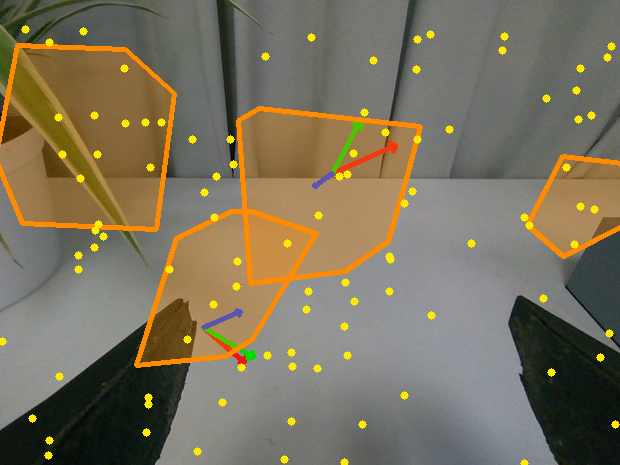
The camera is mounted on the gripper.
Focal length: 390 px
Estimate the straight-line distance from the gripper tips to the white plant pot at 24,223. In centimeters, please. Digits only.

31.5

